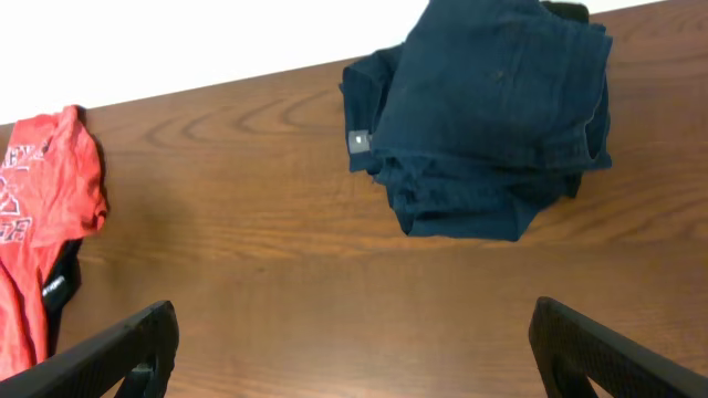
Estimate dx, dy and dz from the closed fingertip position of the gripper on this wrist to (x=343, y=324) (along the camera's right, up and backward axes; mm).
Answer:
(-9, -129, -367)

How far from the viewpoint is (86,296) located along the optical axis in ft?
1.938

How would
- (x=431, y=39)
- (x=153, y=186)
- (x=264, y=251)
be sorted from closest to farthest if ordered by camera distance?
(x=431, y=39), (x=264, y=251), (x=153, y=186)

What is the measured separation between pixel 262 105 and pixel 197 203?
0.683 ft

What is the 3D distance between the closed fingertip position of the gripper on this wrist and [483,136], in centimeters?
36.9

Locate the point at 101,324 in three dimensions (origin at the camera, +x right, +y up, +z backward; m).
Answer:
(-0.395, -0.201, -0.562)

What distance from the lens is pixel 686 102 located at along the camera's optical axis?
0.453 m

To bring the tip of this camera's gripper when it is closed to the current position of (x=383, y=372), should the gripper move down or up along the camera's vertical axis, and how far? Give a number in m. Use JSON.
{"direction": "down", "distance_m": 0.174}

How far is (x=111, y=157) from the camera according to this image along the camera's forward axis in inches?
27.91

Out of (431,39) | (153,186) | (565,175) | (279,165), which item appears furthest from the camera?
(153,186)

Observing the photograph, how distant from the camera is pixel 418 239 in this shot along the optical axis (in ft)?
1.571

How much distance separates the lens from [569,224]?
435 millimetres

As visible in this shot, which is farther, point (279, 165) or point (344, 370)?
point (279, 165)

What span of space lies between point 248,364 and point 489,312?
0.317 m

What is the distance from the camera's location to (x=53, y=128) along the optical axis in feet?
2.469

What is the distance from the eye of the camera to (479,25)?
46.6 cm

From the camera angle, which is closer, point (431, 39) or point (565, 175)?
point (565, 175)

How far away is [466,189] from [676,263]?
0.236m

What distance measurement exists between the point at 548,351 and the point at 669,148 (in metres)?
0.503

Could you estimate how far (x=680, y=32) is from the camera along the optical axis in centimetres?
49.0

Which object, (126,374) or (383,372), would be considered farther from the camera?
(383,372)

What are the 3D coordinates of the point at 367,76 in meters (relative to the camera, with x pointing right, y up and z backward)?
(0.024, 0.170, -0.507)

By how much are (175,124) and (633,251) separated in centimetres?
75.2

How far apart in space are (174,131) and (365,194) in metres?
0.414

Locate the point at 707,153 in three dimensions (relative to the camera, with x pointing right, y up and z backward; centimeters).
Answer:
(42.5, 5.3, -42.4)

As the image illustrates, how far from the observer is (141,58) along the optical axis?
0.650m

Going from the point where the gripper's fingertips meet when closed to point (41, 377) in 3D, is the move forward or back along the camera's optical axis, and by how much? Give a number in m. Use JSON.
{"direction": "back", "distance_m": 0.036}
